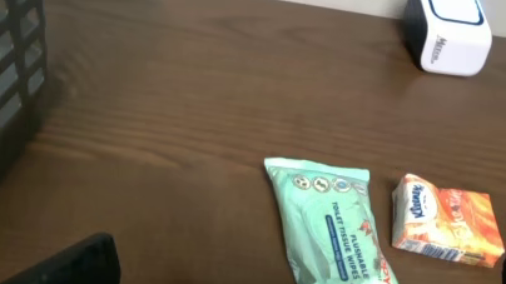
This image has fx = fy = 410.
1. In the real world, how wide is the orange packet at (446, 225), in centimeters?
The real-world width of the orange packet at (446, 225) is close to 5.3cm.
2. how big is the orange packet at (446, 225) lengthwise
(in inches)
The span of the orange packet at (446, 225) along its longest direction is 3.0in.
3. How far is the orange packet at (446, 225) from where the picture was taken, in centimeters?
The z-distance from the camera to the orange packet at (446, 225) is 28.7cm.
